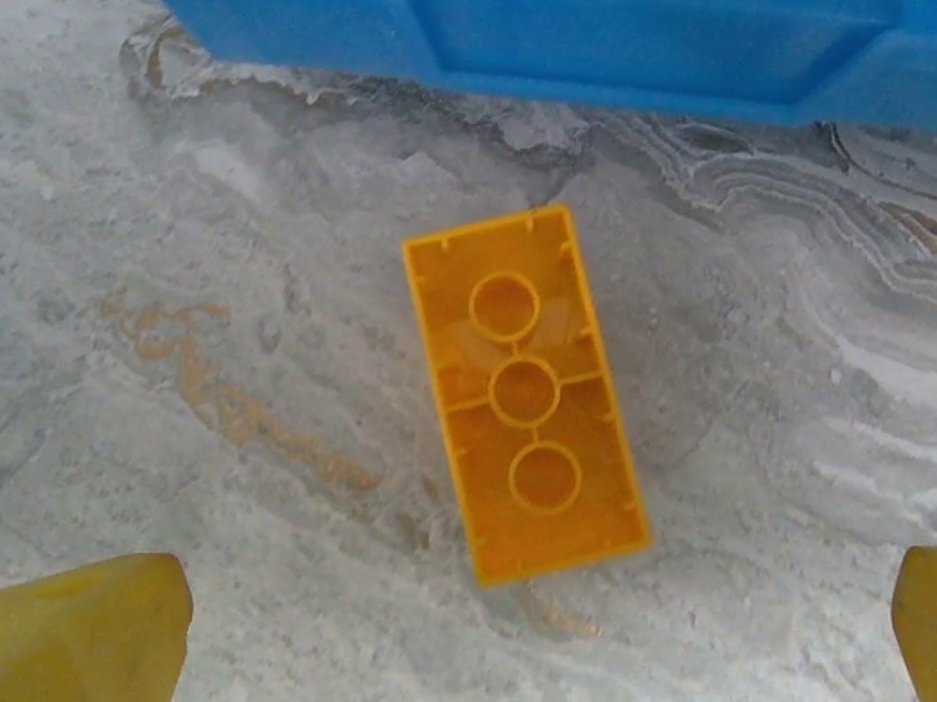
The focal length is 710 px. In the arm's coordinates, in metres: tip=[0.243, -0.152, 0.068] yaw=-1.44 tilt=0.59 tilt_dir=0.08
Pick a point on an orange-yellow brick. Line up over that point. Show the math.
Orange-yellow brick: pixel (523, 392)
Spot straight below the gripper: (531, 550)
Gap right in the picture: about -0.001 m
Gap up in the picture: about 0.027 m
Picture right, in the arm's axes = (cos(yaw), sin(yaw)) = (cos(-1.44), sin(-1.44)) = (0.130, -0.991)
Picture up, in the arm's axes = (-sin(yaw), cos(yaw)) = (0.991, 0.130)
Move = gap right * picture right + gap up * picture up = -0.001 * (0.130, -0.991) + 0.027 * (0.991, 0.130) = (0.027, 0.005) m
Goal = tip + move = (0.243, -0.152) + (0.027, 0.005) = (0.270, -0.147) m
Length of the move = sqrt(0.027^2 + 0.005^2) = 0.027 m
Lined up before the move (within 0.02 m)? 0.027 >= 0.02, so no
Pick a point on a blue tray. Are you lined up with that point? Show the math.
Blue tray: pixel (537, 2)
Spot straight below the gripper: (531, 550)
Gap right in the picture: about 0.001 m
Gap up in the picture: about 0.084 m
Picture right, in the arm's axes = (cos(yaw), sin(yaw)) = (cos(-1.44), sin(-1.44)) = (0.130, -0.991)
Picture up, in the arm's axes = (-sin(yaw), cos(yaw)) = (0.991, 0.130)
Move = gap right * picture right + gap up * picture up = 0.001 * (0.130, -0.991) + 0.084 * (0.991, 0.130) = (0.083, 0.010) m
Goal = tip + move = (0.243, -0.152) + (0.083, 0.010) = (0.326, -0.142) m
Length of the move = sqrt(0.083^2 + 0.010^2) = 0.084 m
Lined up (within 0.02 m)? 0.084 >= 0.02, so no
